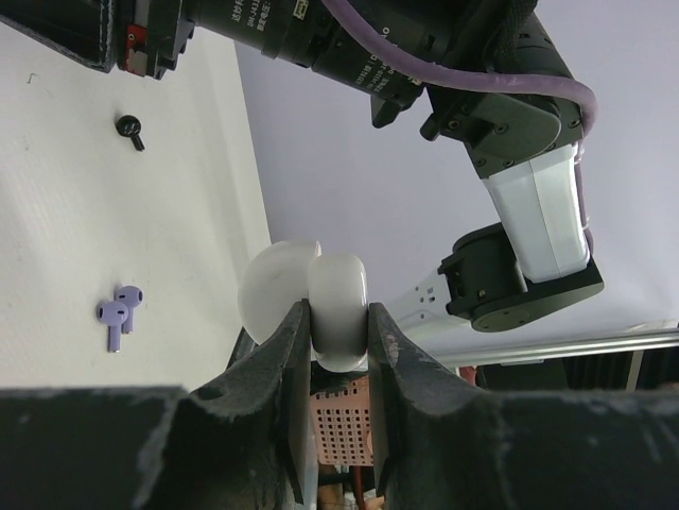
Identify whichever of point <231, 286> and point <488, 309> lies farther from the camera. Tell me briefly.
point <231, 286>
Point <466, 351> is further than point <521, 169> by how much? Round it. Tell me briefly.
The gap is 72 cm.
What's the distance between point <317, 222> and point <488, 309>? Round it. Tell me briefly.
That's roughly 52 cm.
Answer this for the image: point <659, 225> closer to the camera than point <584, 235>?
nope
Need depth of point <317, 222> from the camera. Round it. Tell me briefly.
85 cm from the camera.
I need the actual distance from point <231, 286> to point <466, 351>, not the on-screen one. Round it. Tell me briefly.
Estimated: 64 cm.
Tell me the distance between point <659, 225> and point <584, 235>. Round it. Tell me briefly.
Just about 71 cm.
